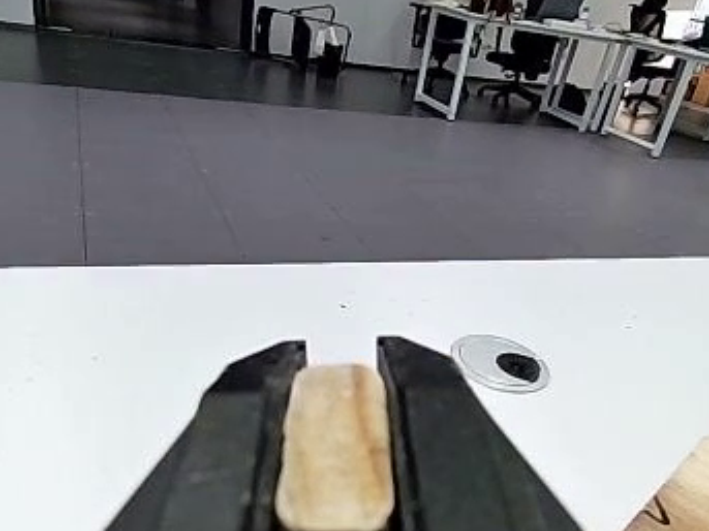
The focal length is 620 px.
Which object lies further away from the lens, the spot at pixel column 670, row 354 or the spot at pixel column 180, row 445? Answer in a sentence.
Given the spot at pixel column 670, row 354 and the spot at pixel column 180, row 445, the farther one from the lens is the spot at pixel column 670, row 354.
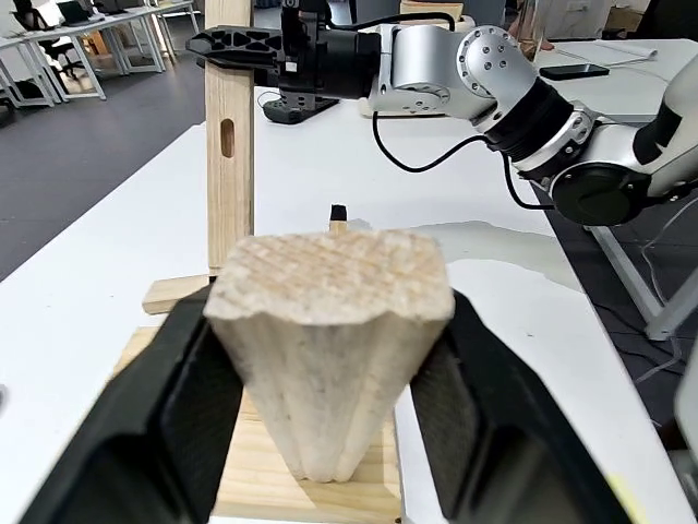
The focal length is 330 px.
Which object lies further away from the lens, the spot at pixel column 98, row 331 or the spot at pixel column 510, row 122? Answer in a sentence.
Given the spot at pixel column 98, row 331 and the spot at pixel column 510, row 122, the farther one from the lens is the spot at pixel column 98, row 331.
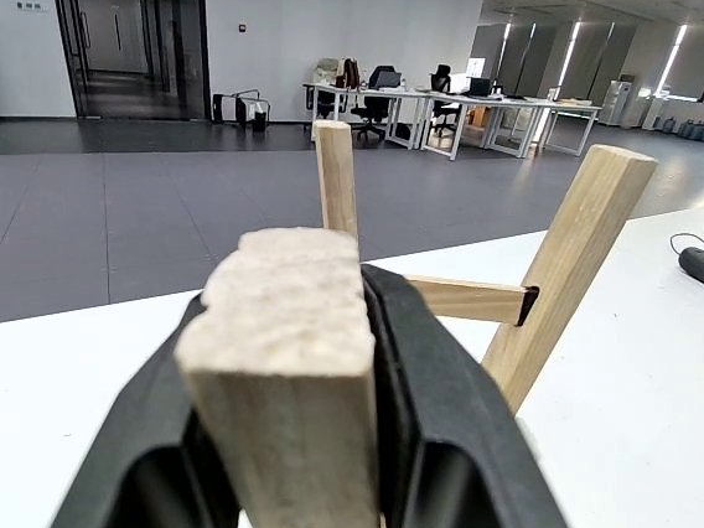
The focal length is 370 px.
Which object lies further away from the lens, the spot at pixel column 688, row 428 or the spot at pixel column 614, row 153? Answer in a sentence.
Given the spot at pixel column 688, row 428 and the spot at pixel column 614, row 153, the farther one from the lens is the spot at pixel column 688, row 428.
